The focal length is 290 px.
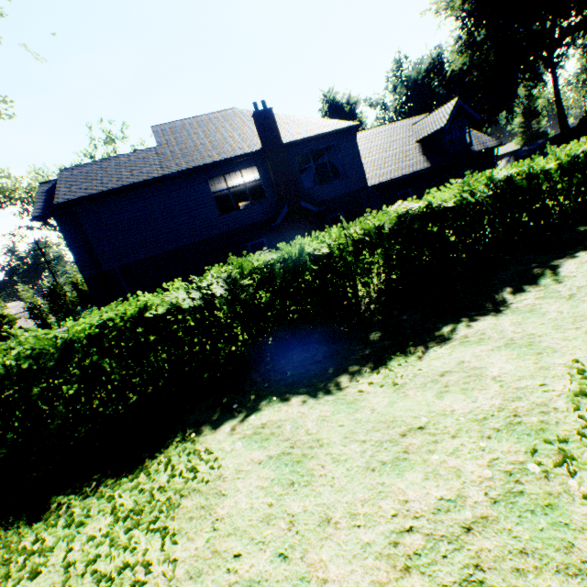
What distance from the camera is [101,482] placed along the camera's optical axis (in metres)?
4.50

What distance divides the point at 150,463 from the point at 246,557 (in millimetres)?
2483

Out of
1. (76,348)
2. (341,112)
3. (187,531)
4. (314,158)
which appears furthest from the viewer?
(341,112)

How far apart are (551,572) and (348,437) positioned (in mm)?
2151

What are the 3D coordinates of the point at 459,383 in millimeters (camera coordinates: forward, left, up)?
(4316, -2435, -1329)

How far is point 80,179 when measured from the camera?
14.7 metres

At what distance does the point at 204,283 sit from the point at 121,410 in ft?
11.8

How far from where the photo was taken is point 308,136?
16172 millimetres

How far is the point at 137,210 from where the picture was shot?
14.5 m

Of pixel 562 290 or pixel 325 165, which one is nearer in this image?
pixel 562 290

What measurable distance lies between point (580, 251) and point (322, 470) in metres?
7.96

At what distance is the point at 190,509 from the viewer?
11.4 ft

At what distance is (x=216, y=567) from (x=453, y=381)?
3.76m

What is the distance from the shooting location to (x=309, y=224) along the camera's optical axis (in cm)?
1639

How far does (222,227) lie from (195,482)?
13503mm

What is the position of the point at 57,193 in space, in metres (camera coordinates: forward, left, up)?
(13.94, 11.22, 4.77)

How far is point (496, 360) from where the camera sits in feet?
14.6

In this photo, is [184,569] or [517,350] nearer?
[184,569]

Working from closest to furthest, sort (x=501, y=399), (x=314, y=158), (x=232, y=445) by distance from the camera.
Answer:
(x=501, y=399), (x=232, y=445), (x=314, y=158)

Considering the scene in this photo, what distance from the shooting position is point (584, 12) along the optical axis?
37.6 metres

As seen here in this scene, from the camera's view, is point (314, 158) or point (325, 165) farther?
point (325, 165)

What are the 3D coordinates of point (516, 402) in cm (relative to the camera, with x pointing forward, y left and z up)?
(360, -274, -133)

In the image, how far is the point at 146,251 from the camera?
1480 centimetres
